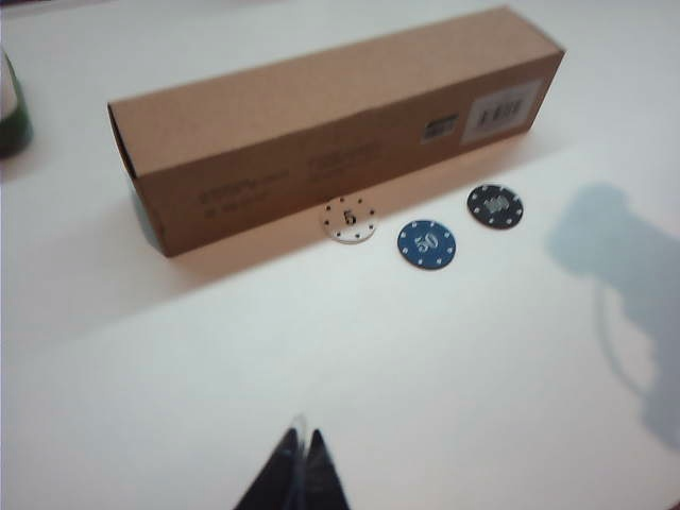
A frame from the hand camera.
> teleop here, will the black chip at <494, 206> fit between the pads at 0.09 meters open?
yes
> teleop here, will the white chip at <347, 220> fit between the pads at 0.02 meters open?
no
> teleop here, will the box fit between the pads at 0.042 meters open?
no
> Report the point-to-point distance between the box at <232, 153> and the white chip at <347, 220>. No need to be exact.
0.09 meters
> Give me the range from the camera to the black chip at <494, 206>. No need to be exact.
0.34 meters
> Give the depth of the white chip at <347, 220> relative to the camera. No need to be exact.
0.32 meters
